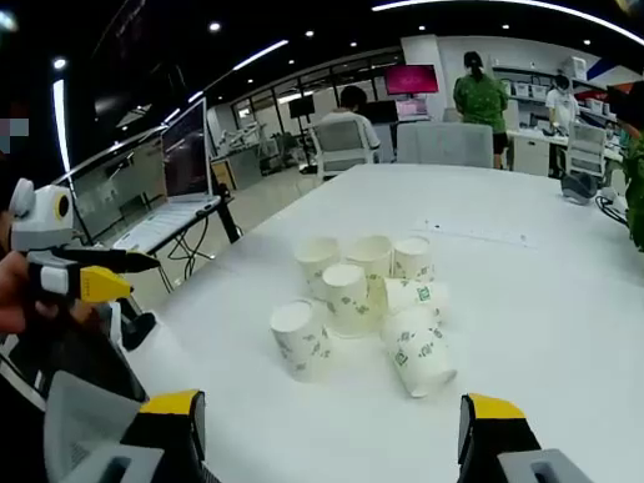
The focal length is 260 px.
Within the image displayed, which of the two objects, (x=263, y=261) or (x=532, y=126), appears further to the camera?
(x=532, y=126)

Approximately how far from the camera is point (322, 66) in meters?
4.555

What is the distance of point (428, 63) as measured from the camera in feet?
11.029

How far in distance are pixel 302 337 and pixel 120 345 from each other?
1.531 feet

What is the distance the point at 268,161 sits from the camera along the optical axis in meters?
5.189

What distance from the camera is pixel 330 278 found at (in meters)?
0.332

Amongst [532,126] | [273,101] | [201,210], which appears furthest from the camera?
[273,101]

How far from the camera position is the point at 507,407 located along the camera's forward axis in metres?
0.065

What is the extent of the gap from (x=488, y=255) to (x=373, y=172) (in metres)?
0.730

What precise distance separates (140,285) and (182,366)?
265.4 centimetres

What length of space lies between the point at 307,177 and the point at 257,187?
953 mm

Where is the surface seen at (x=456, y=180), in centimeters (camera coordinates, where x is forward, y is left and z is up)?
(82.4, -47.0, 22.7)

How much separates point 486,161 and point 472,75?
1370 millimetres

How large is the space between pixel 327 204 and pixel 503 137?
1.994 meters

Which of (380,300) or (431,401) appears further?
(380,300)

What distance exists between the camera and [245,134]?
4.949m

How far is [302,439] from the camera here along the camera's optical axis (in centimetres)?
22.0

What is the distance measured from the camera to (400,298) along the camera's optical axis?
30.0 centimetres

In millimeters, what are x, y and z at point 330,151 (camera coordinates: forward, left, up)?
(2039, -62, 732)

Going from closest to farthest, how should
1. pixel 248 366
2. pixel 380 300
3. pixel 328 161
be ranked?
pixel 248 366, pixel 380 300, pixel 328 161

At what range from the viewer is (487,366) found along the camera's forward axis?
0.241m

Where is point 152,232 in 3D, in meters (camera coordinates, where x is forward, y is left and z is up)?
(0.536, 0.406, 0.031)

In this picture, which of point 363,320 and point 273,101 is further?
point 273,101
